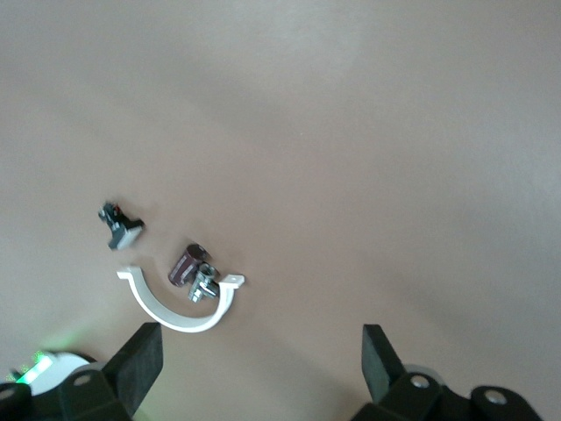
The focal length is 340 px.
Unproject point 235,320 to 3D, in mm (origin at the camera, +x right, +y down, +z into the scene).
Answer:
(-70, 156, 499)

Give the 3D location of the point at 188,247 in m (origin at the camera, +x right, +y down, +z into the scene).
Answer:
(-0.130, 0.046, 0.464)

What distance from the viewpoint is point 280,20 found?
0.355m

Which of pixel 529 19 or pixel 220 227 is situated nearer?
pixel 529 19

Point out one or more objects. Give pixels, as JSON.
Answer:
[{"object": "white curved band", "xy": [176, 317]}]

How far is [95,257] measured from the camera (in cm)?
53.8

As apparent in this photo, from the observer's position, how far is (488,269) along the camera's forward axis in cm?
37.5

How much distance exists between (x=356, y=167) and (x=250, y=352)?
319 millimetres

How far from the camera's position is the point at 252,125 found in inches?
15.71

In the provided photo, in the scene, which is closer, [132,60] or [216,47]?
[216,47]

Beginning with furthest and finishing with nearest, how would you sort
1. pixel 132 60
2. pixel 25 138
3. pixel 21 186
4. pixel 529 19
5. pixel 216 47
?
pixel 21 186 > pixel 25 138 > pixel 132 60 > pixel 216 47 > pixel 529 19

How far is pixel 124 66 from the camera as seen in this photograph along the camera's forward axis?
420mm

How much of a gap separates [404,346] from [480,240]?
0.168 meters

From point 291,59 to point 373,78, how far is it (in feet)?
0.295

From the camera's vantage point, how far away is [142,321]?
1.817 ft

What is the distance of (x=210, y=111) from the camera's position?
0.408 metres

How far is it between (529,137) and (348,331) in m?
0.303

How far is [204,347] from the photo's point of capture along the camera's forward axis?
0.534m
